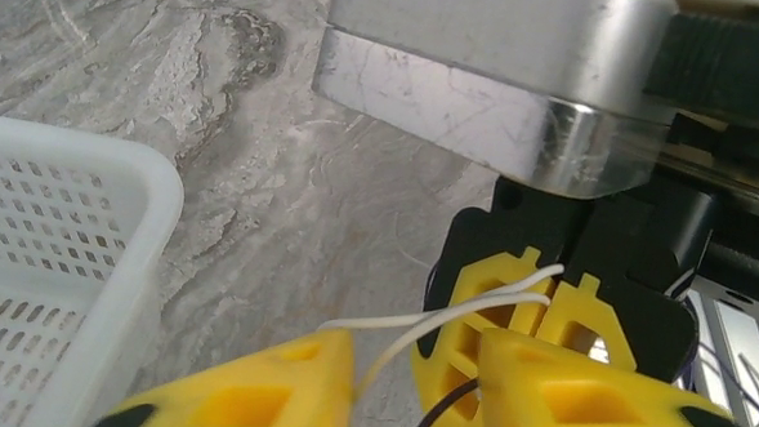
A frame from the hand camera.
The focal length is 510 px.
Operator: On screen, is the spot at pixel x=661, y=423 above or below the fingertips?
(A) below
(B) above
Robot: A
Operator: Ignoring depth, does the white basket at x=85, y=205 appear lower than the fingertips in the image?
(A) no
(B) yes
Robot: A
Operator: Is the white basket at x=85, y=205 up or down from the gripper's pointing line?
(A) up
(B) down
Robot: B
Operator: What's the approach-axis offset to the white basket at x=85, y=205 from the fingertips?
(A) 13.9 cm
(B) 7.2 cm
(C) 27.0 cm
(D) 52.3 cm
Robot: A
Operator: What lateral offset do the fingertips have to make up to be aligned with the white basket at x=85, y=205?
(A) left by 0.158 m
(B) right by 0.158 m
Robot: A
